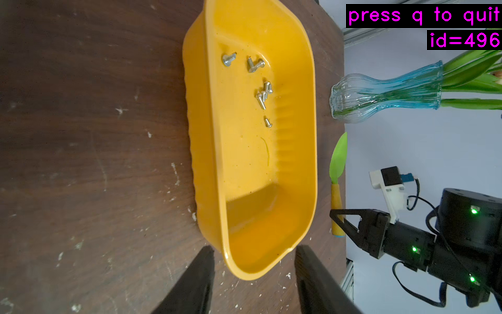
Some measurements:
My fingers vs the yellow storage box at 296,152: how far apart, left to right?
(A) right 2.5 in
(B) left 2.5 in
(A)
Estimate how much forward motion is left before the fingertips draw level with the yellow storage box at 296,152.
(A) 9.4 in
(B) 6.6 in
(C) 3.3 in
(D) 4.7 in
(B)
